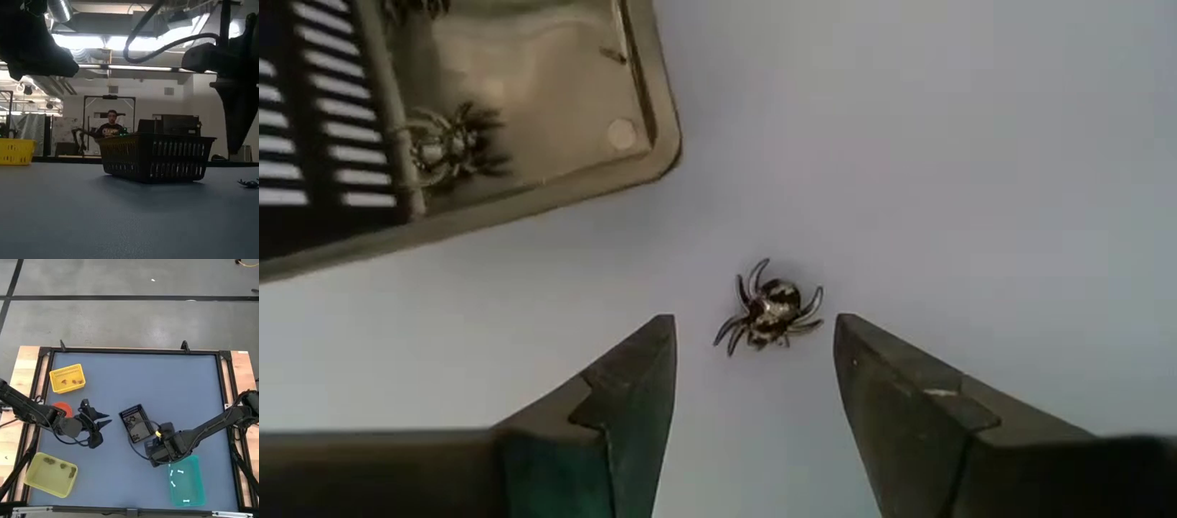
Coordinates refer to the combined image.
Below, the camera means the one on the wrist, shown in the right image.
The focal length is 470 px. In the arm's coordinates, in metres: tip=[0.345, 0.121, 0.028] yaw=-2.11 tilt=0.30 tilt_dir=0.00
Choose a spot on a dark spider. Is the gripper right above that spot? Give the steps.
Dark spider: pixel (770, 308)
Where the gripper would land: (767, 310)
Gap right in the picture ≈ 0.001 m
Gap up in the picture ≈ 0.001 m
Picture right, in the arm's axes = (cos(yaw), sin(yaw)) = (cos(-2.11), sin(-2.11)) = (-0.513, -0.858)
Picture up, in the arm's axes = (-sin(yaw), cos(yaw)) = (0.858, -0.513)
Move = gap right × picture right + gap up × picture up = 0.001 × (-0.513, -0.858) + 0.001 × (0.858, -0.513) = (0.000, -0.001) m
New position = tip + move = (0.345, 0.121) + (0.000, -0.001) = (0.345, 0.120) m
Distance to move = √(0.000² + (-0.001)²) = 0.001 m
Lined up (within 0.02 m)? 0.001 < 0.02, so yes
